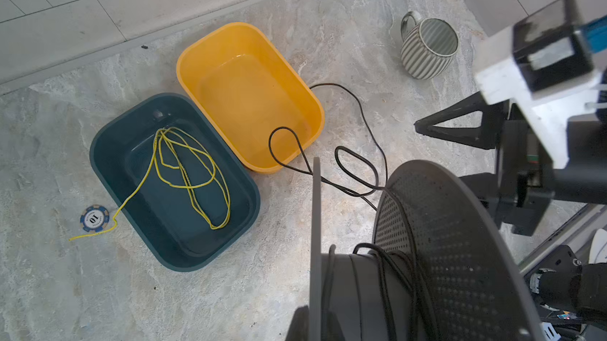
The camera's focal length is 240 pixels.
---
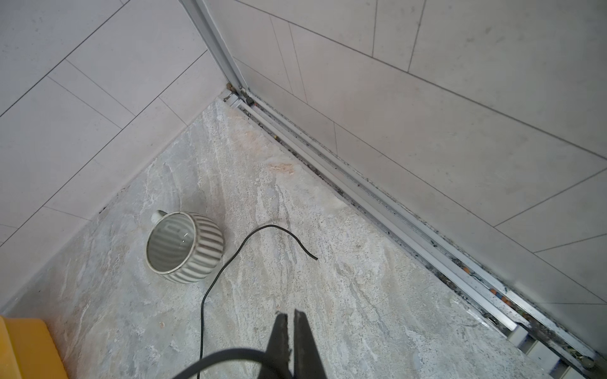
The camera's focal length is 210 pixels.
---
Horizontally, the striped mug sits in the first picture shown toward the right.
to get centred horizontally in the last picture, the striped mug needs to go right.
